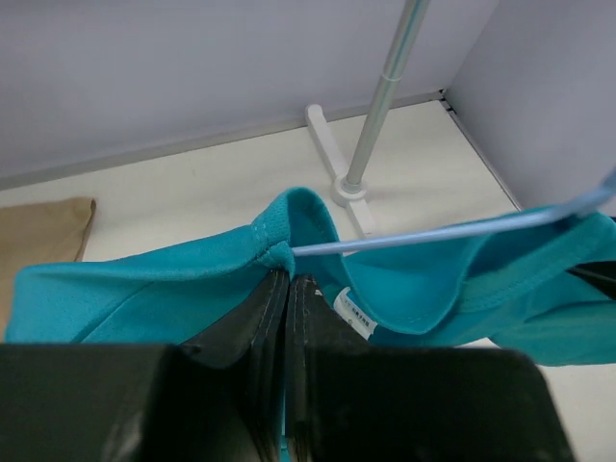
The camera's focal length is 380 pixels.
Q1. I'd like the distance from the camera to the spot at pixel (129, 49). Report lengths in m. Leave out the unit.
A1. 0.488

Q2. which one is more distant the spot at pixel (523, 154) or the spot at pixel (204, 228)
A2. spot at pixel (523, 154)

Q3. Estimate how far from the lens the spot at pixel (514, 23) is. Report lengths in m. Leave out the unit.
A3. 0.647

